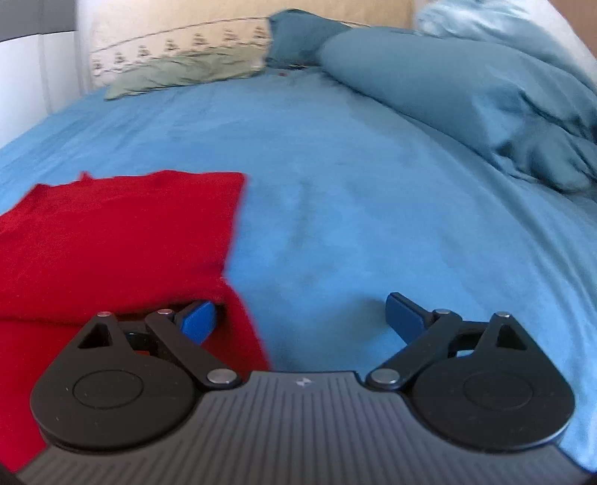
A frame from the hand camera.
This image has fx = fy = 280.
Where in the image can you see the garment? (x=111, y=231)
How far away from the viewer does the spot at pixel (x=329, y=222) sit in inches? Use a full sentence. The camera sees the spot at pixel (x=329, y=222) at a depth of 6.5 in.
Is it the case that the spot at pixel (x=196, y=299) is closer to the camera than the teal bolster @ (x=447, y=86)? yes
